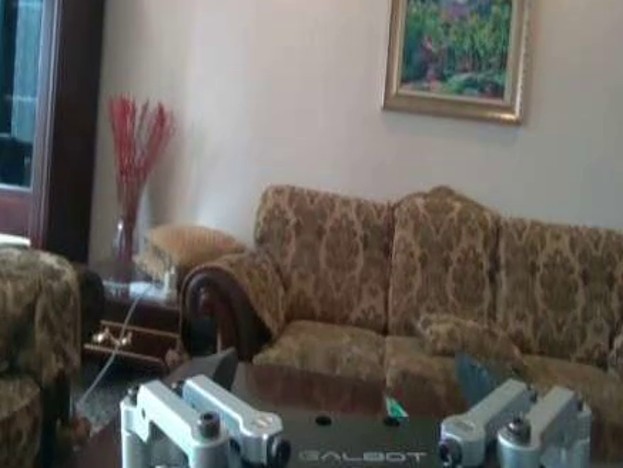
**Question:** What's the range from the camera to the surface at column 374, row 197 in m? Number only.
**Answer:** 2.7

**Question:** How far back from the lens is the surface at column 201, row 36 in m? Number only.
**Answer:** 2.8

**Question:** how far away is the surface at column 556, row 251 from the camera in this shot
[m] Number only.
**Answer:** 2.3

